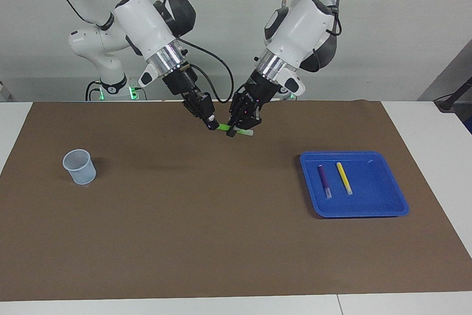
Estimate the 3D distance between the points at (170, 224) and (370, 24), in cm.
170.4
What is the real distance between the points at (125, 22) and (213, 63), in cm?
132.7
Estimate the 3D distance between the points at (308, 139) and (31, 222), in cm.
106.6
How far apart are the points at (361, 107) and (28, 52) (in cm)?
189.3
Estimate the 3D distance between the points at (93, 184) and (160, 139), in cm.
31.1
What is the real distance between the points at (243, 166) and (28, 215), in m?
0.77
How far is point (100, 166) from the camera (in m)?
1.03
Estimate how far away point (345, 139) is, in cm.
113.0
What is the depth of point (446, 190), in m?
1.01
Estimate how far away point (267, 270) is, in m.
0.83
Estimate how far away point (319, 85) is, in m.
2.03
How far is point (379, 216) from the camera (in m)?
0.93
